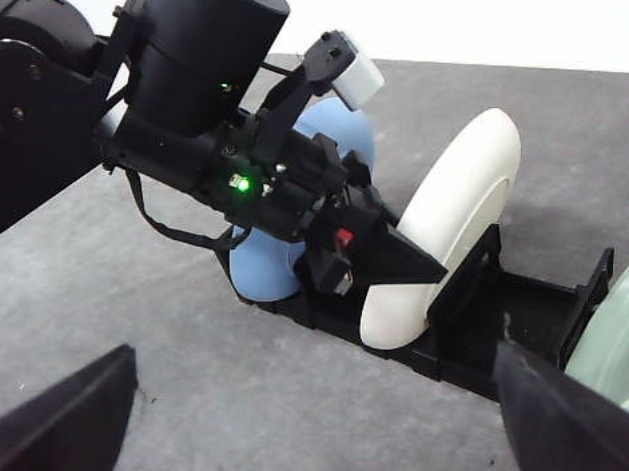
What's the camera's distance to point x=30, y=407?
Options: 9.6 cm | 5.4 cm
9.6 cm
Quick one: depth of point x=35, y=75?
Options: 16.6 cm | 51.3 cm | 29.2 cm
29.2 cm
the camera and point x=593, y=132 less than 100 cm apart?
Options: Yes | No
Yes
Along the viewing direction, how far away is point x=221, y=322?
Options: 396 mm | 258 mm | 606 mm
606 mm
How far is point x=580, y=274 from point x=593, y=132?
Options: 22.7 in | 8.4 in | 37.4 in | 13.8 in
8.4 in
